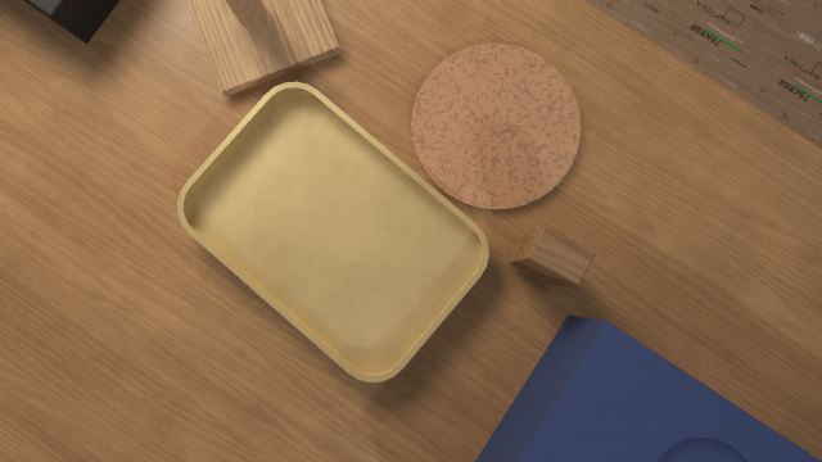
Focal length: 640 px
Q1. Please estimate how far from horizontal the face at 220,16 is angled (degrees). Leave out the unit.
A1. 0

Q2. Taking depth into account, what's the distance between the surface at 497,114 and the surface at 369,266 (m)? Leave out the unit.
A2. 0.121

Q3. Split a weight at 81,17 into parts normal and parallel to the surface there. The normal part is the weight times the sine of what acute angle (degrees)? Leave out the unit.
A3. 0

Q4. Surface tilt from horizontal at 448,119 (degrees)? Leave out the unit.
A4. 0

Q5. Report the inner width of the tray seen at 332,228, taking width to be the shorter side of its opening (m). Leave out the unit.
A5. 0.106

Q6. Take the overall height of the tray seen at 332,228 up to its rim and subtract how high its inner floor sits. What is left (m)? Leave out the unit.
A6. 0.014

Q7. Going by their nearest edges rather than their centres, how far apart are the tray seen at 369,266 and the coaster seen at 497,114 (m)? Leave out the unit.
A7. 0.004

